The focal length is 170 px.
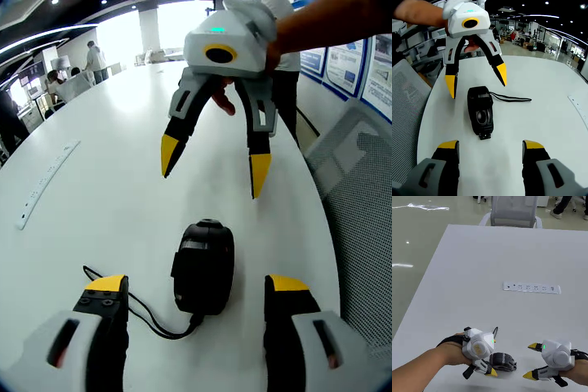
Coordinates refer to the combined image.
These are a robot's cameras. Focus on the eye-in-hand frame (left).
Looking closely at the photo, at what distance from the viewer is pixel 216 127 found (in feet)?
1.247

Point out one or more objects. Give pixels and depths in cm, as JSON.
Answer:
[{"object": "tape measure", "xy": [204, 264], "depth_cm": 11.2}]

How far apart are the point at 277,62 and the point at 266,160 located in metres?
0.128

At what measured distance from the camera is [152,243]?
0.687 feet

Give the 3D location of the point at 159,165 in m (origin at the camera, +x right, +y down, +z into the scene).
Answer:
(-0.067, -0.055, 0.300)

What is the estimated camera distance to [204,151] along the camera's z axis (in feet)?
1.054

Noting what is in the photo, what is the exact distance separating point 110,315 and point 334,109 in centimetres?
237.8

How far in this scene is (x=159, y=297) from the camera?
166 millimetres

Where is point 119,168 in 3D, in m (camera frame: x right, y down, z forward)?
(-0.148, -0.052, 0.303)

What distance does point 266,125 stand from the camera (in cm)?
15.3

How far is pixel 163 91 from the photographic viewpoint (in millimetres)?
600

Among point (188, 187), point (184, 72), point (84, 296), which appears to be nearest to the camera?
point (84, 296)

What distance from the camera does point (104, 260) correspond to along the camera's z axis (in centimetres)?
19.2

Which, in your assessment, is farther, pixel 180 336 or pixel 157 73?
pixel 157 73

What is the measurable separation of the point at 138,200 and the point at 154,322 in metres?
0.173

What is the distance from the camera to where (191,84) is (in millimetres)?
158

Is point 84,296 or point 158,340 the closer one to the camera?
point 84,296

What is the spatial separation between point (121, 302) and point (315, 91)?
275.0 cm
